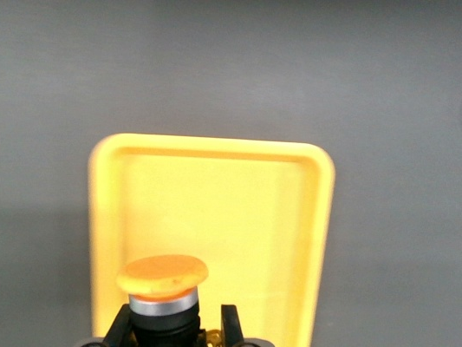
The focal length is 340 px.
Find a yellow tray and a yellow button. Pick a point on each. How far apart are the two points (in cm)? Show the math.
Yellow tray: at (242, 206), depth: about 40.6 cm
Yellow button: at (165, 277), depth: about 12.9 cm
Gap across the image: about 7.5 cm
Depth gap = 40.6 - 12.9 = 27.7 cm
Total distance = sqrt(gap across the image^2 + depth gap^2) = sqrt(7.5^2 + 27.7^2) = 28.7 cm
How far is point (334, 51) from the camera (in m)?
0.37
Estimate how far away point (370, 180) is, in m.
0.41
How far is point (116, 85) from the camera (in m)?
0.37
